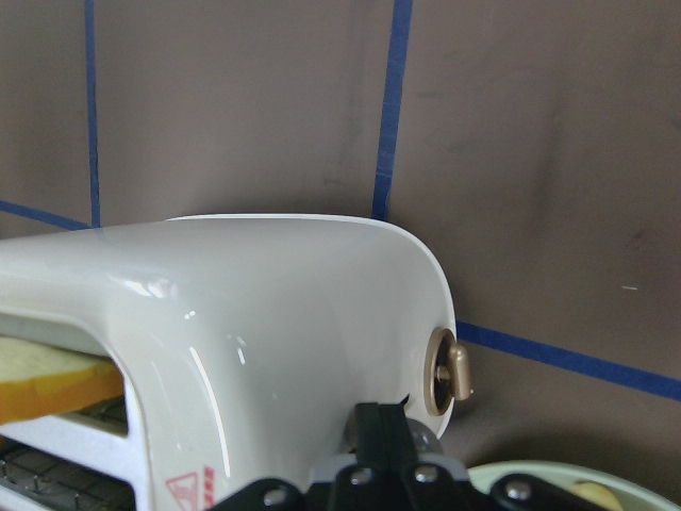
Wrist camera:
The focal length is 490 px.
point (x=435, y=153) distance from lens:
25 centimeters
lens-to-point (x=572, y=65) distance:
22 centimeters
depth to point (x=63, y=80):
38 centimeters
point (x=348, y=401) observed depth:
16 centimeters
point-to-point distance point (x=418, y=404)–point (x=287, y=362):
9 centimeters
